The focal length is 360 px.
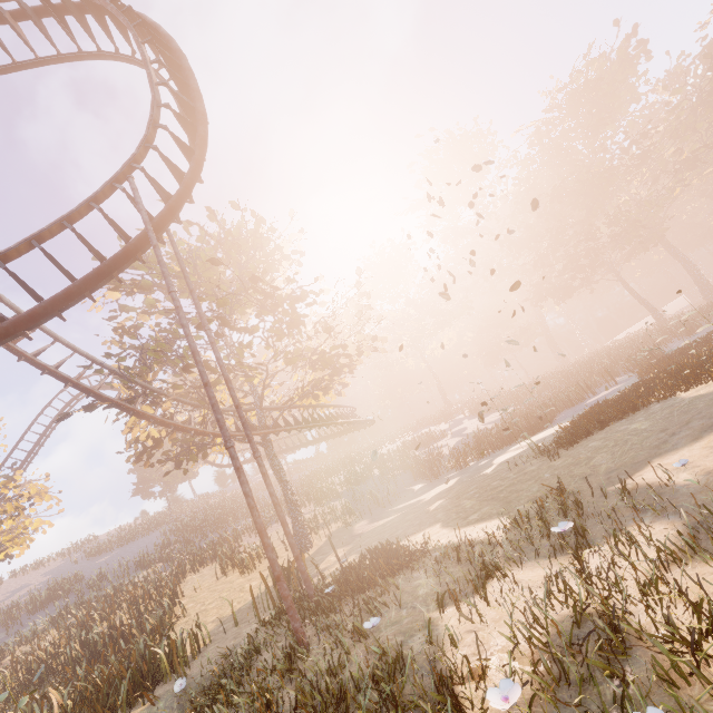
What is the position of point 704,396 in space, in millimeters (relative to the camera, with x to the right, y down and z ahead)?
(8316, 945, 8516)

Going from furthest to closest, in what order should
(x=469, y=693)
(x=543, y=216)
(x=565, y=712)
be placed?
(x=543, y=216) → (x=469, y=693) → (x=565, y=712)

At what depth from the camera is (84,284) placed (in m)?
9.36

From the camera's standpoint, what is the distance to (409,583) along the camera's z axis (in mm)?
6656

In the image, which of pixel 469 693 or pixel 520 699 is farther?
pixel 469 693

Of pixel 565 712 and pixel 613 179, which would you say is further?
pixel 613 179

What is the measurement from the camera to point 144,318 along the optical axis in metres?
21.4

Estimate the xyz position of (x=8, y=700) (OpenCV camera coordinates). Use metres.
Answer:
(-14.65, 14.46, 15.00)

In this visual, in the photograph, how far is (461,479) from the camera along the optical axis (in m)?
16.6

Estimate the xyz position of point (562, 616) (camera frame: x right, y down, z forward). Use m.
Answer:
(2.37, 3.00, 4.11)

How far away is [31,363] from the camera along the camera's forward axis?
15227mm

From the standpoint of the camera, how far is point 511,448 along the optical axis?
18.3 metres

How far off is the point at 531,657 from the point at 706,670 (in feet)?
5.05

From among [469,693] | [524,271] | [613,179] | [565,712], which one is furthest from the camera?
[524,271]

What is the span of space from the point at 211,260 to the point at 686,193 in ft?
226

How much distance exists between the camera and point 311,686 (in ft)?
14.8

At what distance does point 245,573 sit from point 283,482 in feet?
15.8

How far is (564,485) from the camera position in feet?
27.1

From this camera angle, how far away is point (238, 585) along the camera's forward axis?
674 inches

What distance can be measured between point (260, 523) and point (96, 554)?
175 ft

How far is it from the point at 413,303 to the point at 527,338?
19.5 m

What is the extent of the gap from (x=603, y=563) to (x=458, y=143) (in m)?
60.6

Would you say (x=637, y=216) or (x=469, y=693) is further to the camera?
(x=637, y=216)
